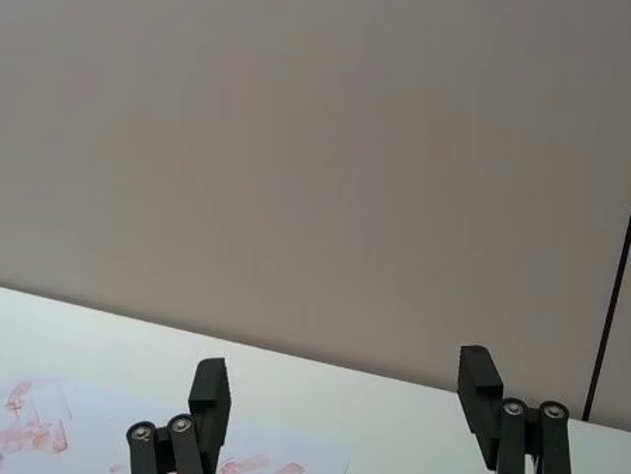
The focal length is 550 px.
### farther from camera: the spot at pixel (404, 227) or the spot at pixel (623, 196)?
The spot at pixel (404, 227) is the farther one.

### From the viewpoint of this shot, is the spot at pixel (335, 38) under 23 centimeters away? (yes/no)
no

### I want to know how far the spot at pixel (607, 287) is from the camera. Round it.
Somewhere near 41 centimeters.

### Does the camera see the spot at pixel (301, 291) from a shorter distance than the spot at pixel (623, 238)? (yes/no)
no

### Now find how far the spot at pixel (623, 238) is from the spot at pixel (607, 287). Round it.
Best guess: 4 centimeters.

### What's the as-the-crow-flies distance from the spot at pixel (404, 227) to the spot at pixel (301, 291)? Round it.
Best guess: 11 centimeters.

